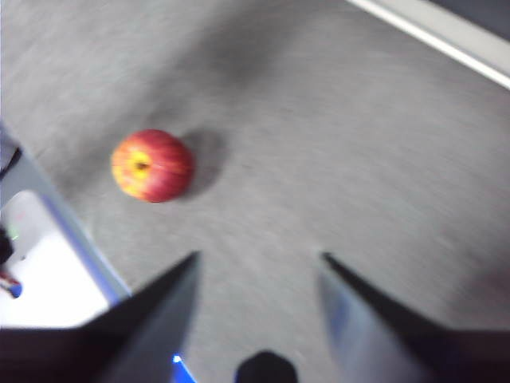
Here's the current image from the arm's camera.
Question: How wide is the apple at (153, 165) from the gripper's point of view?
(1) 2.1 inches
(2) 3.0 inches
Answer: 2

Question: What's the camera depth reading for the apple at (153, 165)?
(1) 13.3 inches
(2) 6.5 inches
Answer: 1

